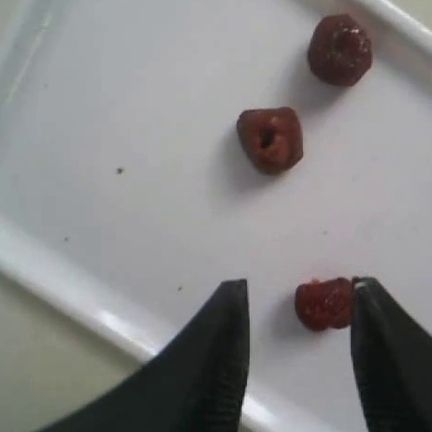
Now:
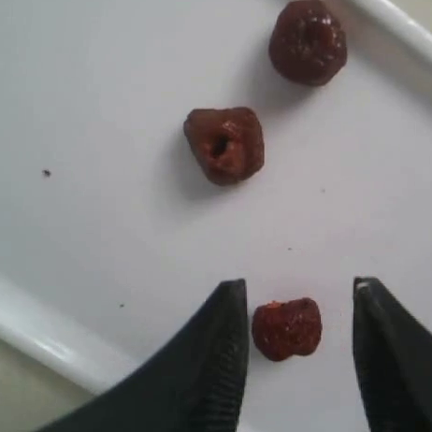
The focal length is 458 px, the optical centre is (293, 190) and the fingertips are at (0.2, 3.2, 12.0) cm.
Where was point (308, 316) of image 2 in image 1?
[343, 290]
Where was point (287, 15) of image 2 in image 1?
[323, 27]
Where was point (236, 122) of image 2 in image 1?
[280, 119]
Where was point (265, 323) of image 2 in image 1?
[306, 297]
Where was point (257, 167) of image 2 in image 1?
[298, 158]
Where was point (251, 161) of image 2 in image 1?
[292, 152]
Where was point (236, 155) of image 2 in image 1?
[281, 146]
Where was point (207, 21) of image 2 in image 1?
[255, 36]
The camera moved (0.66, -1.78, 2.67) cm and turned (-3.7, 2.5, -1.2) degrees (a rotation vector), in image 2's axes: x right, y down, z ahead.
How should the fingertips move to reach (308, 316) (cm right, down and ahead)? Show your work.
Match in image 1: (343, 290)
Lens distortion: small
With the camera's turn undone = (343, 290) rotated by (3.7, -2.5, 1.2) degrees = (321, 260)
Parallax in y = 260 - 316 = -56 px
Pixels from centre = 260 - 190 = 70 px
Depth = (focal length · move down - pixels from centre · move ahead) / parallax = (458 · (-1.78) - 70 · 2.67) / (-56) = (-815.24 - 186.9) / (-56) = -1002.14 / (-56) = 17.9 cm
Right of the camera = (x - centre x) · depth / focal length = (308 - 293) · 17.9 / 458 = 0.6 cm
Down from the camera = (y - centre y) · depth / focal length = (316 - 190) · 17.9 / 458 = 4.9 cm
From the fingertips = (right, down, depth) - fingertips = (0.6, 4.9, 17.9) - (0.2, 3.2, 12.0) = (0.4, 1.7, 5.9) cm
Would the fingertips close on that exact spot? no
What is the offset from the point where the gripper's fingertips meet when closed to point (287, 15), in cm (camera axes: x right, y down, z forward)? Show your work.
Match in image 1: (323, 27)
Lens distortion: small
With the camera's turn undone = (323, 27) rotated by (3.7, -2.5, 1.2) degrees = (307, -6)
Parallax in y = -6 - 15 = -21 px
Pixels from centre = -6 - 190 = -196 px
Depth = (focal length · move down - pixels from centre · move ahead) / parallax = (458 · (-1.78) - (-196) · 2.67) / (-21) = (-815.24 - (-523.32)) / (-21) = -291.92 / (-21) = 13.9 cm
Right of the camera = (x - centre x) · depth / focal length = (287 - 293) · 13.9 / 458 = -0.2 cm
Down from the camera = (y - centre y) · depth / focal length = (15 - 190) · 13.9 / 458 = -5.3 cm
From the fingertips = (right, down, depth) - fingertips = (-0.2, -5.3, 13.9) - (0.2, 3.2, 12.0) = (-0.4, -8.5, 1.9) cm
Would the fingertips close on that exact spot? no
